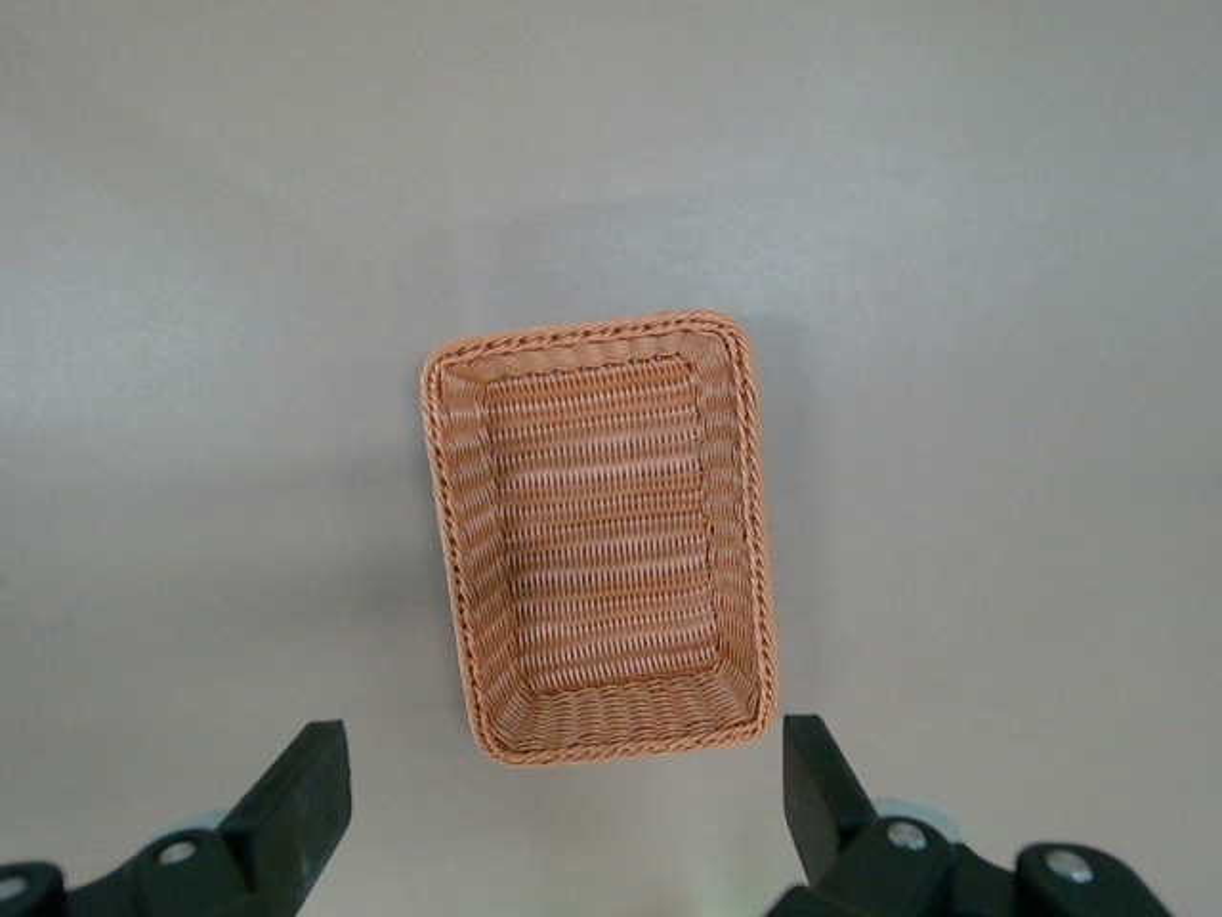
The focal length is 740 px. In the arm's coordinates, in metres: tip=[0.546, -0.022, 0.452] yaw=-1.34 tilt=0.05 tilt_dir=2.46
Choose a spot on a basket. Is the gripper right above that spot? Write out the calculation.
Basket: at (596, 447)
Going straight down, the gripper lands at: (619, 455)
Gap right in the picture ≈ -0.018 m
Gap up in the picture ≈ 0.006 m
Picture right, in the arm's axes = (cos(yaw), sin(yaw)) = (cos(-1.34), sin(-1.34)) = (0.229, -0.973)
Picture up, in the arm's axes = (-sin(yaw), cos(yaw)) = (0.973, 0.229)
Move = gap right × picture right + gap up × picture up = -0.018 × (0.229, -0.973) + 0.006 × (0.973, 0.229) = (0.002, 0.019) m
New position = tip + move = (0.546, -0.022) + (0.002, 0.019) = (0.548, -0.003) m
Length of the move = √(0.002² + 0.019²) = 0.019 m
Lined up (within 0.02 m)? 0.019 < 0.02, so yes
